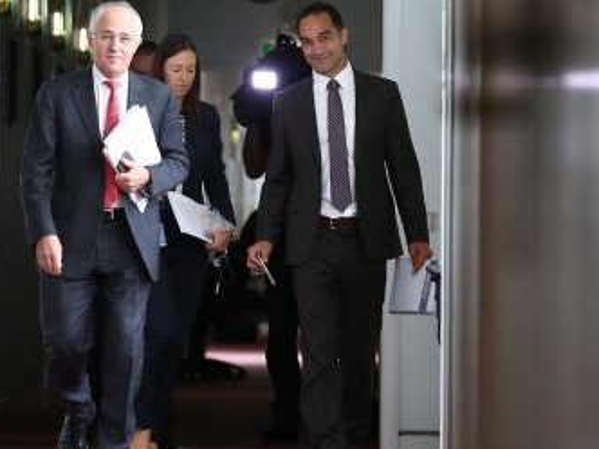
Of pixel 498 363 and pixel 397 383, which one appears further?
pixel 397 383

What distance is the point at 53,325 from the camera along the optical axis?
15.0m

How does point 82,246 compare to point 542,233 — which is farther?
point 82,246

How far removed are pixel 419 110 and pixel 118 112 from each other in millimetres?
1864

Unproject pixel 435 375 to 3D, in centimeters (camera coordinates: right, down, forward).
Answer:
(52, 58, 1678)

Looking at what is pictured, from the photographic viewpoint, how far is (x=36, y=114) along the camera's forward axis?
15.1m

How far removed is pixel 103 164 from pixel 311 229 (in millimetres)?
827

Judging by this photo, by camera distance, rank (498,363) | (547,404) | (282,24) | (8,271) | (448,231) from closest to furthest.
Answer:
(547,404), (498,363), (448,231), (8,271), (282,24)

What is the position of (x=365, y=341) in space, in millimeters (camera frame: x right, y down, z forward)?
(236, 420, 15727)

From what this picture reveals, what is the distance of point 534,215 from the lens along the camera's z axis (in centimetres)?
582

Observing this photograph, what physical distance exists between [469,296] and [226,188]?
342 inches

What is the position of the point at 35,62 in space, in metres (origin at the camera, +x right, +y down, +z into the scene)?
(-1.56, -0.96, 25.86)

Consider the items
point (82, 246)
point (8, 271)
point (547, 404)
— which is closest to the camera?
point (547, 404)

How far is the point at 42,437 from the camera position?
809 inches

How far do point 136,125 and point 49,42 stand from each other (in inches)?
477

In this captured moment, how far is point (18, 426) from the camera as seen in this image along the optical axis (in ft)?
72.1

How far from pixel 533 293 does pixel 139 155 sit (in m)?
9.17

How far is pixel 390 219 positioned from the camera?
15.5 m

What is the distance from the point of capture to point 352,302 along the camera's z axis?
15.6 m

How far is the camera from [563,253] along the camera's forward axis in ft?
16.9

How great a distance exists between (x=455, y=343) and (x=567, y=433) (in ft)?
15.4

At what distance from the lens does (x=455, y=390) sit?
9.67 metres
